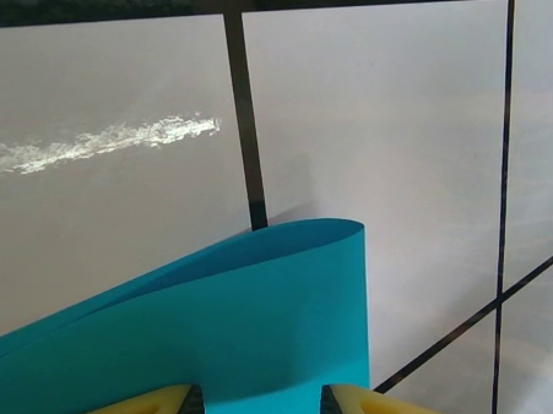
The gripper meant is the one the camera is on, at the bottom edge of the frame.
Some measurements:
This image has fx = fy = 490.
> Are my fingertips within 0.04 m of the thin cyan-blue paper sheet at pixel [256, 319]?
yep
